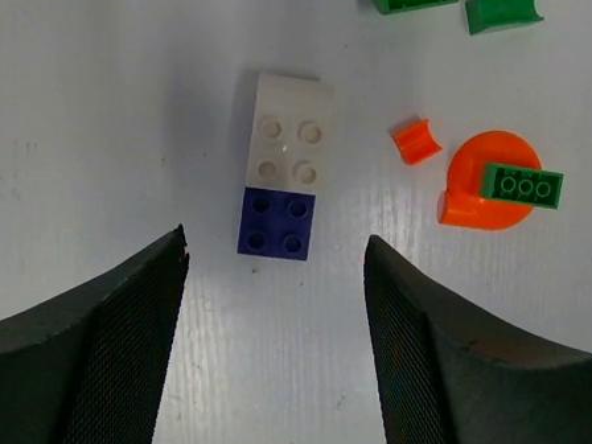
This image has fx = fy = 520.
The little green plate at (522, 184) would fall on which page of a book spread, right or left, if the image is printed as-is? right
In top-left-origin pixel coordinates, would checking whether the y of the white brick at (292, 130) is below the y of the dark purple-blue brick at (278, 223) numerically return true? yes
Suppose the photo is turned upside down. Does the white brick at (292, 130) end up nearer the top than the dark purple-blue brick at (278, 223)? no
